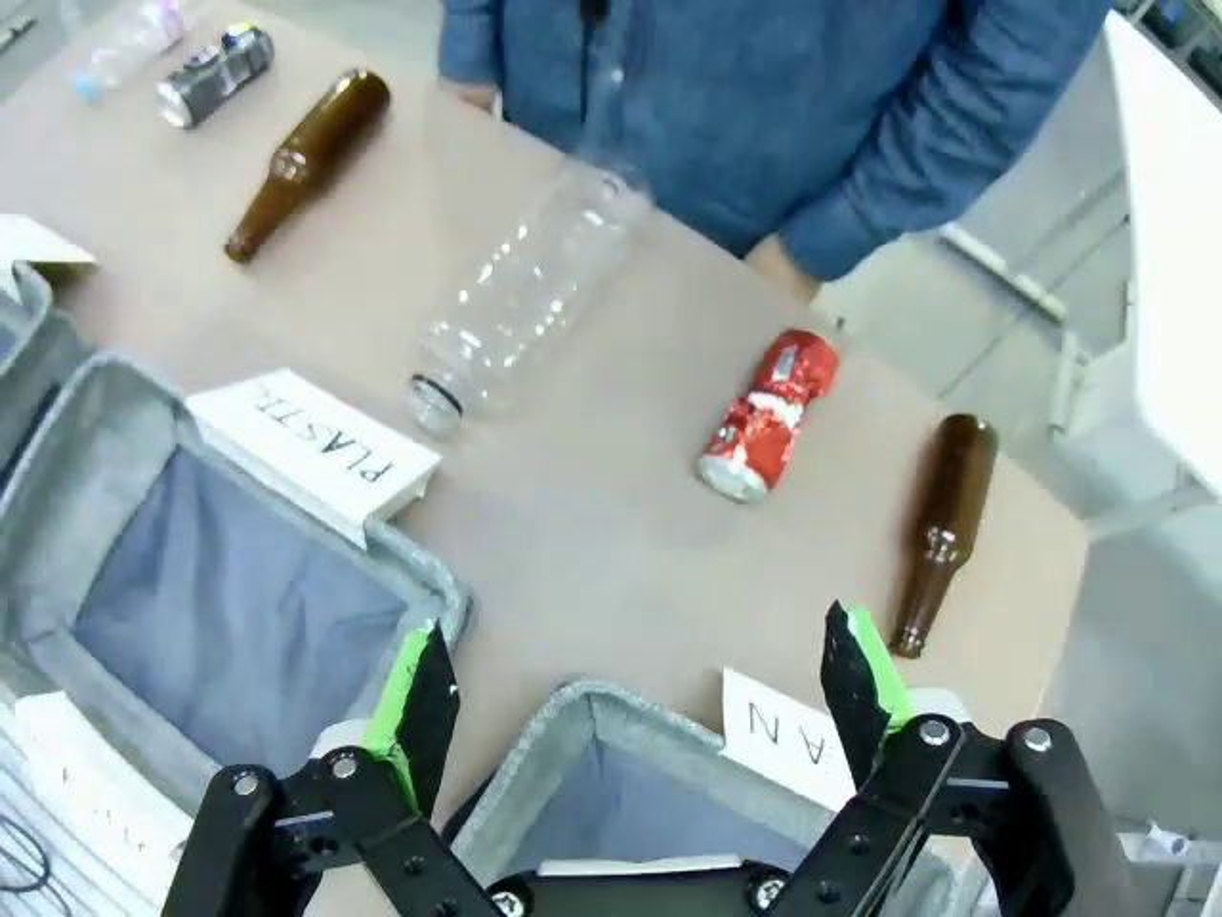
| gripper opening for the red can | 5 cm |
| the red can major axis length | 13 cm |
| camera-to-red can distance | 46 cm |
